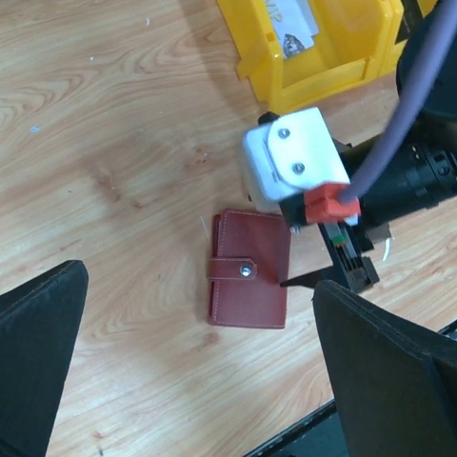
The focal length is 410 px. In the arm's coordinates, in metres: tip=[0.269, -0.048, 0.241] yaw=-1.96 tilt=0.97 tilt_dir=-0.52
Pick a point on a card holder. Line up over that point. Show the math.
Card holder: at (249, 282)
Spot straight below the gripper: (149, 272)
Gap right in the image ≈ 0.088 m
Gap up in the image ≈ -0.006 m
Image right, in the arm's axes = (cos(yaw), sin(yaw)) = (cos(-1.96), sin(-1.96)) = (-0.379, -0.925)
Image up, in the arm's axes = (-sin(yaw), cos(yaw)) = (0.925, -0.379)
Move = gap right × image right + gap up × image up = 0.088 × (-0.379, -0.925) + (-0.006) × (0.925, -0.379) = (-0.039, -0.079) m
New position = tip + move = (0.269, -0.048) + (-0.039, -0.079) = (0.230, -0.127) m
Distance to move = √((-0.039)² + (-0.079)²) = 0.088 m
Already lined up (within 0.02 m)? 0.088 ≥ 0.02, so no
